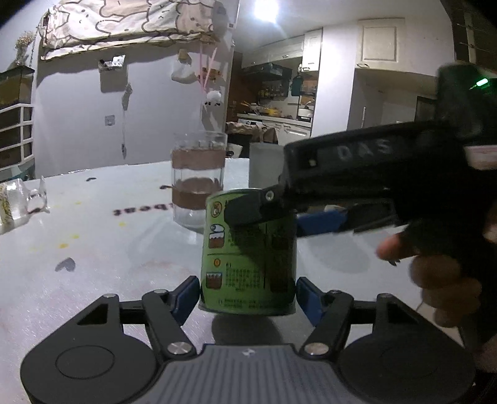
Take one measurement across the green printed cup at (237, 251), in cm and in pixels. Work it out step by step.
Actual span ≈ 5.9 cm
Edge pixels: (202, 250), (296, 253)
Span in pixels = sqrt((296 - 202)^2 + (253 - 250)^2) = 94 px
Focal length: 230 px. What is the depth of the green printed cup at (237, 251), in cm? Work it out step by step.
Distance = focal length * actual span / span in pixels = 230 * 5.9 / 94 = 14.4 cm
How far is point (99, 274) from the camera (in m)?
0.206
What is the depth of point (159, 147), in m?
1.169
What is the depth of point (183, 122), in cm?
116.4
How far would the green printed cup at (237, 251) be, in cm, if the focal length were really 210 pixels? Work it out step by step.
Distance = focal length * actual span / span in pixels = 210 * 5.9 / 94 = 13.2 cm
